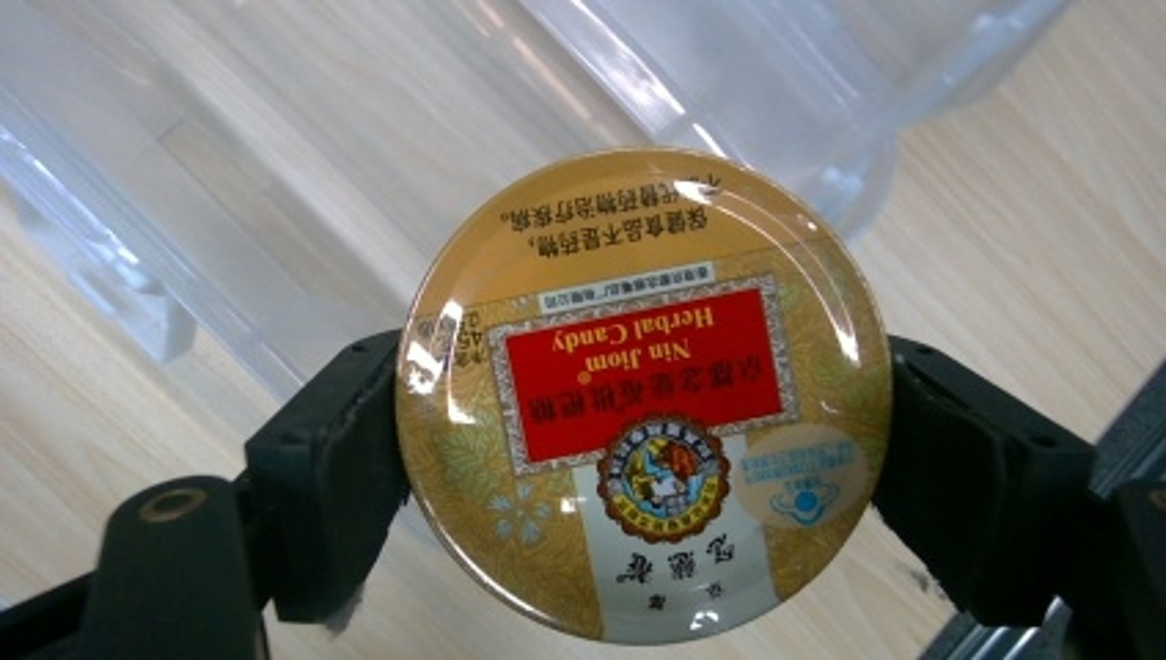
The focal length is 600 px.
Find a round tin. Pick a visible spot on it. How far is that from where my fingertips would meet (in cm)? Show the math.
Where the fingertips would meet: pixel (629, 364), depth ≈ 11.2 cm
Round tin: pixel (644, 364), depth ≈ 7.0 cm
Forward = object depth − fingertip depth = 7.0 − 11.2 = -4.2 cm
Right of the fingertips ≈ -0.1 cm
Down from the fingertips ≈ -0.2 cm
Straight-line distance = √(forward² + right² + down²) = √((-4.2)² + (-0.1)² + (-0.2)²) = 4.2 cm
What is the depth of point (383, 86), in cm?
26.6
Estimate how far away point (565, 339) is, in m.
0.070
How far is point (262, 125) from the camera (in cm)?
26.0
